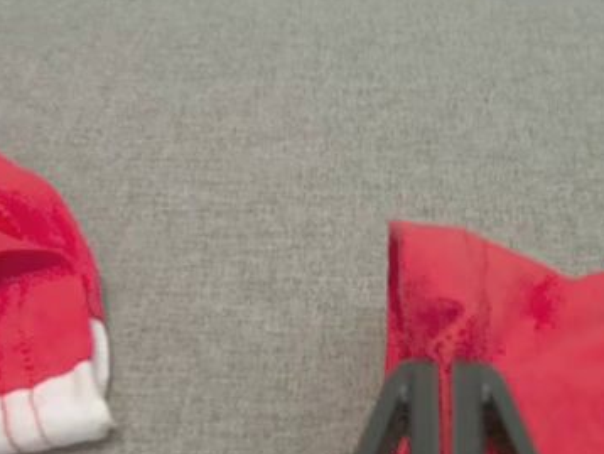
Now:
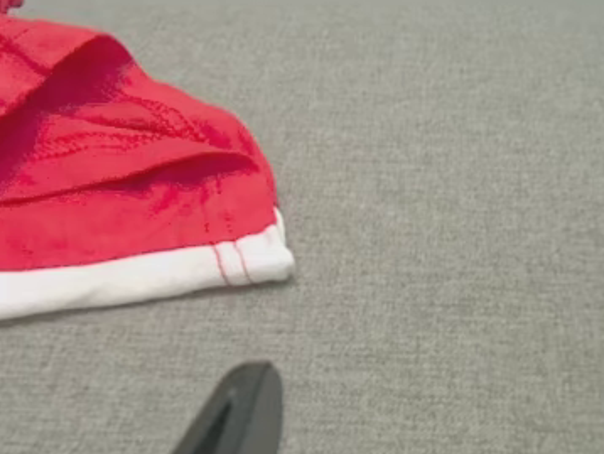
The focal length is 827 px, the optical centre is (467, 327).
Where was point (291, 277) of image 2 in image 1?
[111, 434]
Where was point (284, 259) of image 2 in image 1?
[95, 412]
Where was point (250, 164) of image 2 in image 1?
[62, 261]
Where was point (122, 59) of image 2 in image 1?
out of view
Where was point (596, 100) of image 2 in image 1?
[525, 131]
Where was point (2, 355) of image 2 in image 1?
out of view
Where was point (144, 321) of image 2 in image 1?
out of view
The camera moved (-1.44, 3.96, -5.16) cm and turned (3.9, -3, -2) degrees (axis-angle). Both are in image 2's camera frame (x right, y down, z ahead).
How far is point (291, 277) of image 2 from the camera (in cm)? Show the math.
In image 1: (111, 434)
Lens distortion: small
With the camera's turn undone = (111, 434) rotated by (-3.9, 3, 2) degrees = (153, 477)
Parallax in y = 477 - 277 = 200 px
Pixels from centre = 477 - 327 = 150 px
Depth = (focal length * move down - pixels from centre * move ahead) / parallax = (827 * 3.96 - 150 * (-5.16)) / 200 = (3274.92 - (-774)) / 200 = 4048.92 / 200 = 20.2 cm
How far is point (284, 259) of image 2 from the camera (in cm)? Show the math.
In image 1: (95, 412)
Lens distortion: small
With the camera's turn undone = (95, 412) rotated by (-3.9, 3, 2) degrees = (139, 455)
Parallax in y = 455 - 259 = 196 px
Pixels from centre = 455 - 327 = 128 px
Depth = (focal length * move down - pixels from centre * move ahead) / parallax = (827 * 3.96 - 128 * (-5.16)) / 196 = (3274.92 - (-660.48)) / 196 = 3935.4 / 196 = 20.1 cm
